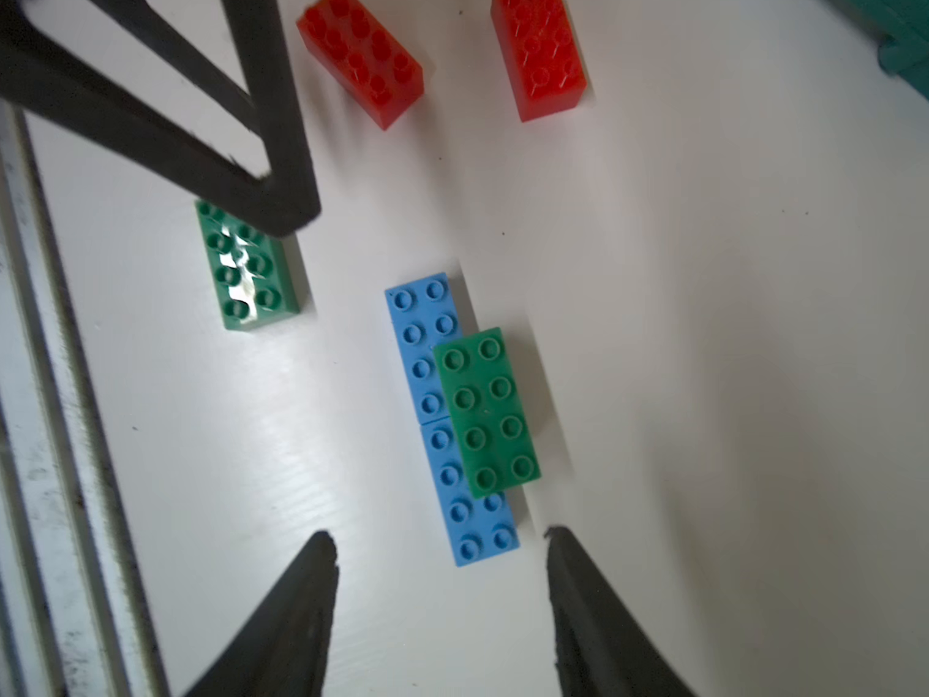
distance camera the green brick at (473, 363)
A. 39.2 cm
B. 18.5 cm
B
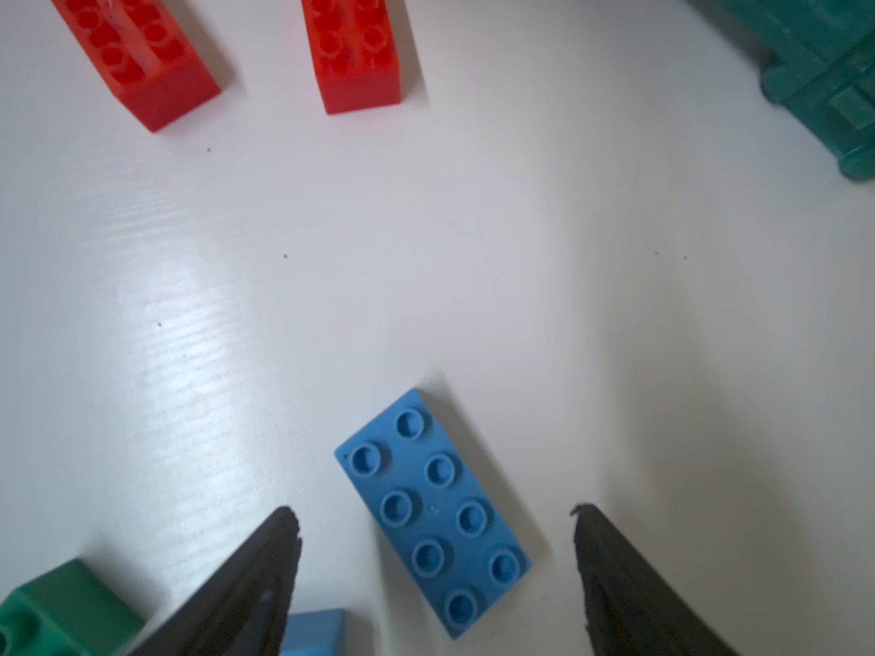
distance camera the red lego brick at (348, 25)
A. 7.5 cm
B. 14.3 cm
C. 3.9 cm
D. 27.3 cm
B
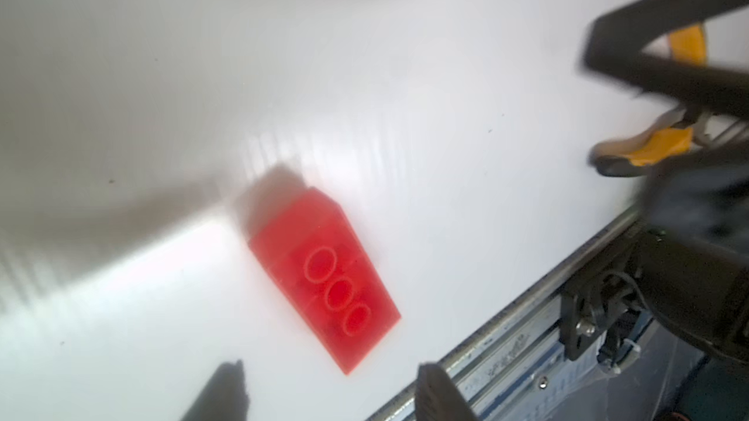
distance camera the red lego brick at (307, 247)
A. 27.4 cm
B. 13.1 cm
B
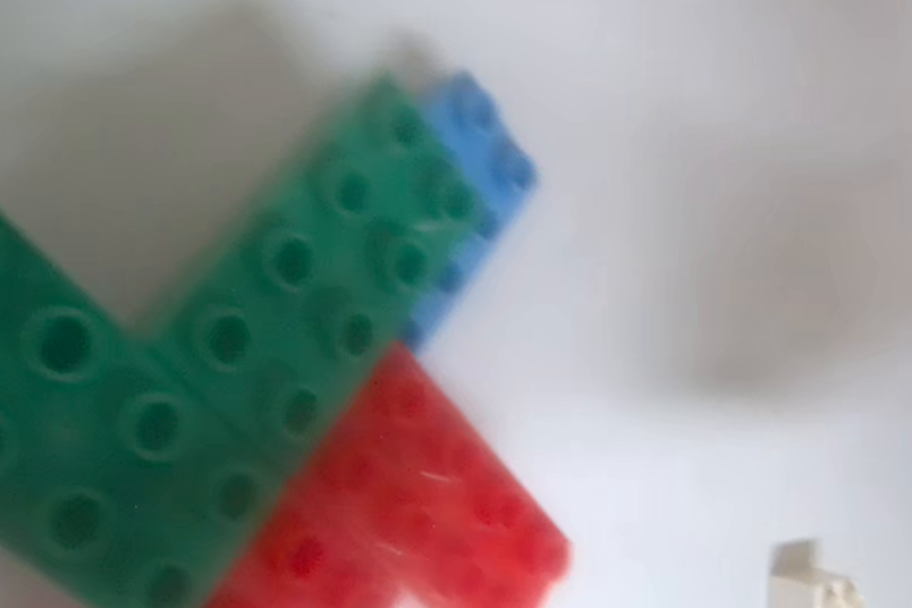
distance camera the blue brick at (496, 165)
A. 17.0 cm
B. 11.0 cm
A
